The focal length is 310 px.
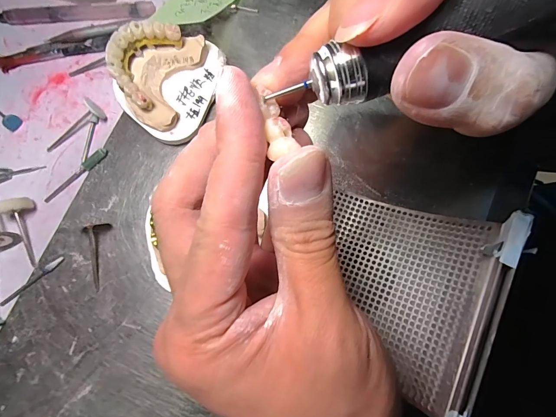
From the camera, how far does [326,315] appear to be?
0.09 m

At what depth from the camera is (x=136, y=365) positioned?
0.650 ft

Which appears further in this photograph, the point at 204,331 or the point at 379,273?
the point at 379,273

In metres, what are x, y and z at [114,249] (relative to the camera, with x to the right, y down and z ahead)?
(-0.111, 0.028, 0.212)

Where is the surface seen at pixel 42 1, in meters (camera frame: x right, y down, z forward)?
(-0.188, -0.165, 0.250)

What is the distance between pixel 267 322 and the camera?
9.8cm

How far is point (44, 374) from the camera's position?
199mm

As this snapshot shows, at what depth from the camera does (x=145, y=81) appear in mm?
212

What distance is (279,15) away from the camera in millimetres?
245

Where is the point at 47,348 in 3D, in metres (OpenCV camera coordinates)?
(-0.148, 0.090, 0.201)

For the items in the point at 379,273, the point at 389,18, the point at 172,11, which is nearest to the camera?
the point at 389,18

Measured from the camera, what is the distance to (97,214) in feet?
0.71

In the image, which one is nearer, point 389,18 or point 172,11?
point 389,18

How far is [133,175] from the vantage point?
22.0 centimetres

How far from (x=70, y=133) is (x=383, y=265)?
233 millimetres

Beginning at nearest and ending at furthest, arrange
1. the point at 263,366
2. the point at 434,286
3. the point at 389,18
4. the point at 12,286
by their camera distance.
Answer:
the point at 389,18
the point at 263,366
the point at 434,286
the point at 12,286

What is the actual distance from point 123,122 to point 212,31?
9.8 cm

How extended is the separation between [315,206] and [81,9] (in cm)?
26.0

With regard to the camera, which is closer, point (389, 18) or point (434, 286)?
point (389, 18)

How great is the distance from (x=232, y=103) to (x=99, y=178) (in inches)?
7.12

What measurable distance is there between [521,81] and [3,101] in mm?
310

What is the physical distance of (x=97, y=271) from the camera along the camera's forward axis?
0.21 m

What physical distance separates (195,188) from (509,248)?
5.31 inches
